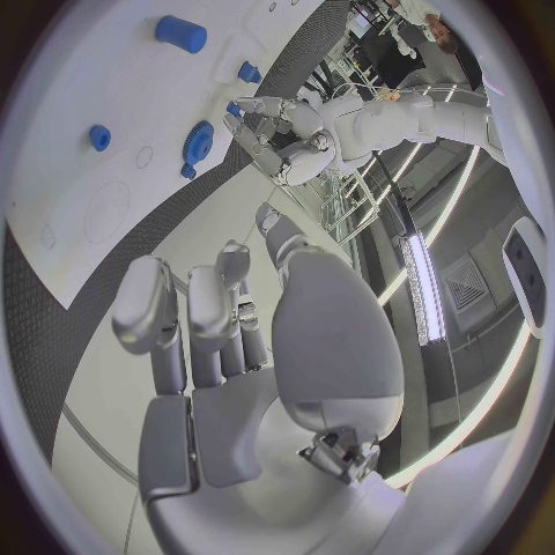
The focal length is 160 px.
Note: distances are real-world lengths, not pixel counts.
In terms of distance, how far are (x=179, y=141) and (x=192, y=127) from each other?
0.083ft

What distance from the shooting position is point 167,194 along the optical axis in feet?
0.726

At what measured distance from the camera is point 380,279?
1.972 m

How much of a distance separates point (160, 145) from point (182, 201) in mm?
177

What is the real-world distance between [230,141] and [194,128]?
0.553 feet

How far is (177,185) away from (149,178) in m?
0.086

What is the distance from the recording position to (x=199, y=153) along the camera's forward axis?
20.1 centimetres

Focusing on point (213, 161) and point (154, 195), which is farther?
point (213, 161)

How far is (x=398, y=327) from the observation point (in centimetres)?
155.8

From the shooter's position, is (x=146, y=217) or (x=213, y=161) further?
(x=213, y=161)

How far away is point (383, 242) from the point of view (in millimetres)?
2150

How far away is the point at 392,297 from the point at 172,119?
7.891 feet

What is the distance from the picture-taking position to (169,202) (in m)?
0.248

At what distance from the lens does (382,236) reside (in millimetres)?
2192

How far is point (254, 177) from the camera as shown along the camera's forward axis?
3.416ft

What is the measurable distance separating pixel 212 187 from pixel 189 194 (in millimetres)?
145

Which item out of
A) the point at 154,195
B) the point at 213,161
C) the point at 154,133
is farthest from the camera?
the point at 213,161

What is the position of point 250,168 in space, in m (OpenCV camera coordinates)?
(-0.154, -0.632, 1.023)

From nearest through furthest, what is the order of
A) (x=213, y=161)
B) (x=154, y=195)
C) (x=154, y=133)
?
(x=154, y=133)
(x=154, y=195)
(x=213, y=161)

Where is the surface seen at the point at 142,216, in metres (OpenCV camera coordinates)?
(-0.200, -0.075, 0.187)

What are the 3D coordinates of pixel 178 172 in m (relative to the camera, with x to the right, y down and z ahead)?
(-0.157, -0.142, 0.215)

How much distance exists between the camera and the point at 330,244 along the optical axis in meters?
1.225
